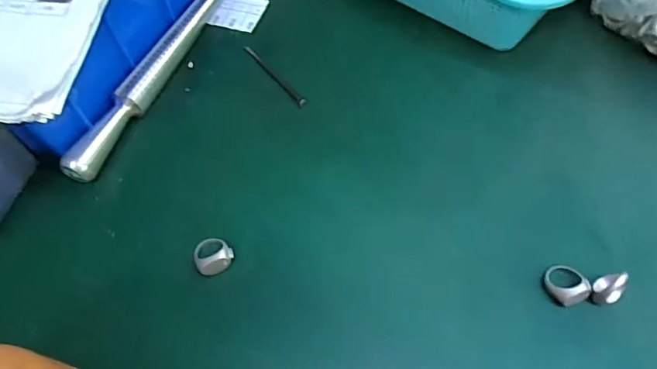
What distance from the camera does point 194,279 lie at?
0.283 metres

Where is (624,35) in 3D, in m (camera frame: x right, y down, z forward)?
(0.223, -0.112, 0.364)

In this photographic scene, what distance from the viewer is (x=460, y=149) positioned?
321 millimetres

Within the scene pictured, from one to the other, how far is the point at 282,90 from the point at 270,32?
0.065 meters

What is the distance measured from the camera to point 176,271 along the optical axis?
285 mm

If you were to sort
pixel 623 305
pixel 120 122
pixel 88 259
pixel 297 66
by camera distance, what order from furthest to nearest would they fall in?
1. pixel 297 66
2. pixel 120 122
3. pixel 88 259
4. pixel 623 305

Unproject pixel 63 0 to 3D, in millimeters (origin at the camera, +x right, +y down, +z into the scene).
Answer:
(-148, -103, 270)

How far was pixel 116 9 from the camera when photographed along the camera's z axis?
0.321 meters

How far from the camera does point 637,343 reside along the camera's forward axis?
0.258 metres

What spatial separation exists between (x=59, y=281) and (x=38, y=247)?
0.093 feet

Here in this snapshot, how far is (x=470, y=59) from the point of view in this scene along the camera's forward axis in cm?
36.4

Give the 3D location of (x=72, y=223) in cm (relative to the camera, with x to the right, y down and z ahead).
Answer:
(-16.3, 2.5, 30.9)

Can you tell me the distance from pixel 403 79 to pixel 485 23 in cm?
6.9

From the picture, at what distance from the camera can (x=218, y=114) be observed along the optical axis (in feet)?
1.134

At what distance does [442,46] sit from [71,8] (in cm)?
25.1

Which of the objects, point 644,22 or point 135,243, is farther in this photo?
point 644,22

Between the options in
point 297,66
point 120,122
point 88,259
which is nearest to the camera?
point 88,259

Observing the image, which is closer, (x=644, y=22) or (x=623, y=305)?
(x=623, y=305)

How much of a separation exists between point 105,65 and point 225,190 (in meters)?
0.119

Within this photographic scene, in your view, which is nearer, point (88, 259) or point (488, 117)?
point (88, 259)

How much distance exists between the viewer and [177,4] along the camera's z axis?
376mm

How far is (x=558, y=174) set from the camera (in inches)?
11.88

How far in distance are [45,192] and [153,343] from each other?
0.424ft
